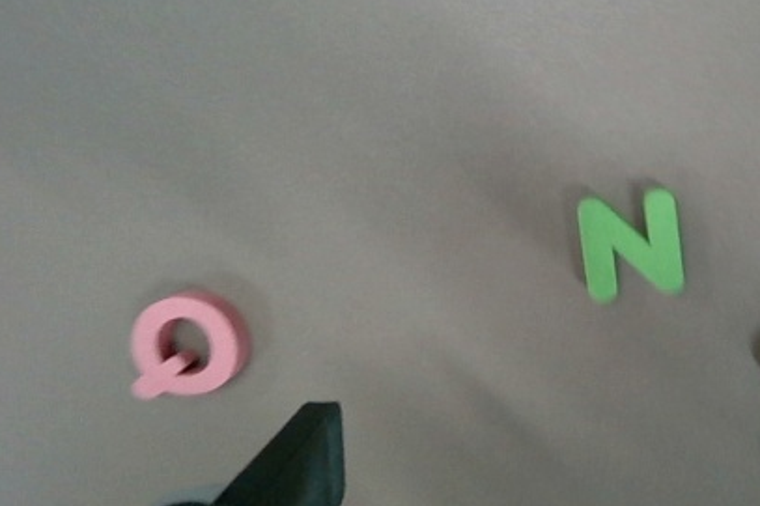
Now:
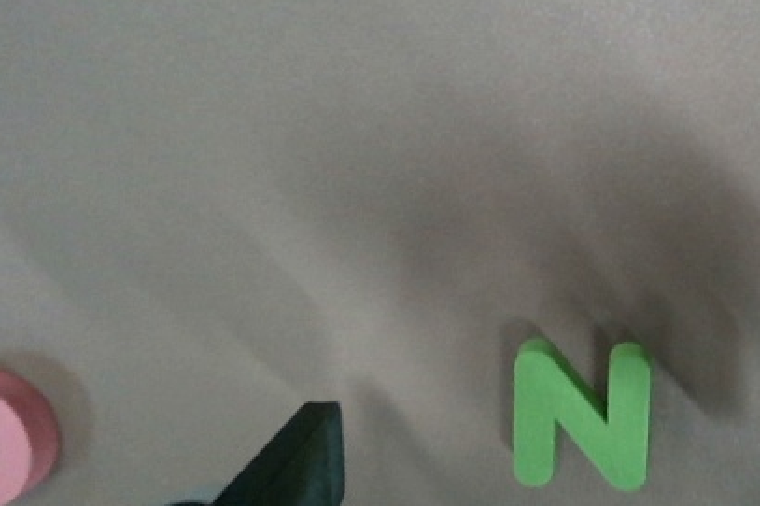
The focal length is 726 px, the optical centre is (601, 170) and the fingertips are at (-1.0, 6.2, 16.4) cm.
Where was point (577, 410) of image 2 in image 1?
[627, 238]
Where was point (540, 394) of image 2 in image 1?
[599, 230]
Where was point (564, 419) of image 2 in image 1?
[619, 245]
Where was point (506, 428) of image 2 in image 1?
[578, 265]
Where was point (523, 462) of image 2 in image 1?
[594, 283]
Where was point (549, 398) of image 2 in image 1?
[606, 232]
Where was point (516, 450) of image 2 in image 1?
[588, 276]
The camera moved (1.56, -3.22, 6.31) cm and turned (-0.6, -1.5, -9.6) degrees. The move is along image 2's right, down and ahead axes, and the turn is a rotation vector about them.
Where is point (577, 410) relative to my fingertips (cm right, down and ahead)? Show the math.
Same point in image 1: (627, 238)
Lens distortion: small
Without the rotation = (627, 238) rotated by (0.6, 1.5, 9.6) degrees = (635, 235)
Parallax in y = 235 − 410 = -175 px
Pixels from centre = 235 − 170 = 65 px
Depth = (focal length × move down − pixels from centre × move ahead) ÷ parallax = (726 × (-3.22) − 65 × 6.31) ÷ (-175) = (-2337.72 − 410.15) ÷ (-175) = -2747.87 ÷ (-175) = 15.7 cm
Right of the camera = (x − centre x) × depth ÷ focal length = (577 − 601) × 15.7 ÷ 726 = -0.5 cm
Down from the camera = (y − centre y) × depth ÷ focal length = (410 − 170) × 15.7 ÷ 726 = 5.2 cm
Offset = (right, down, depth) − fingertips = (-0.5, 5.2, 15.7) − (-1.0, 6.2, 16.4) = (0.5, -1.0, -0.7) cm
Is that point where the fingertips would close? maybe
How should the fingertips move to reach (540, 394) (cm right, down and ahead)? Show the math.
Same point in image 1: (599, 230)
Lens distortion: small
Without the rotation = (599, 230) rotated by (0.6, 1.5, 9.6) degrees = (609, 223)
Parallax in y = 223 − 394 = -171 px
Pixels from centre = 223 − 170 = 53 px
Depth = (focal length × move down − pixels from centre × move ahead) ÷ parallax = (726 × (-3.22) − 53 × 6.31) ÷ (-171) = (-2337.72 − 334.43) ÷ (-171) = -2672.15 ÷ (-171) = 15.6 cm
Right of the camera = (x − centre x) × depth ÷ focal length = (540 − 601) × 15.6 ÷ 726 = -1.3 cm
Down from the camera = (y − centre y) × depth ÷ focal length = (394 − 170) × 15.6 ÷ 726 = 4.8 cm
Offset = (right, down, depth) − fingertips = (-1.3, 4.8, 15.6) − (-1.0, 6.2, 16.4) = (-0.3, -1.4, -0.8) cm
Is that point where the fingertips would close? maybe
